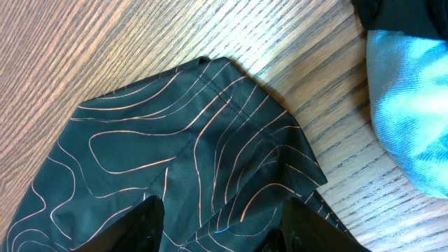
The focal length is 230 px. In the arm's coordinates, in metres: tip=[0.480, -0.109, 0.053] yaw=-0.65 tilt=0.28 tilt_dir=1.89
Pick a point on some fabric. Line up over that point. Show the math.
Fabric: pixel (407, 59)
Spot straight below the gripper: (241, 159)
Gap right in the picture ≈ 0.073 m
Gap up in the picture ≈ 0.061 m
Picture right, in the arm's axes = (cos(yaw), sin(yaw)) = (cos(-0.65), sin(-0.65)) = (0.796, -0.605)
Picture up, in the arm's axes = (-sin(yaw), cos(yaw)) = (0.605, 0.796)
Move = gap right · picture right + gap up · picture up = 0.073 · (0.796, -0.605) + 0.061 · (0.605, 0.796) = (0.095, 0.004) m
New position = tip + move = (0.480, -0.109) + (0.095, 0.004) = (0.575, -0.105) m
Distance to move = √(0.095² + 0.004²) = 0.095 m
Lined up before the move (within 0.02 m)? 0.095 ≥ 0.02, so no
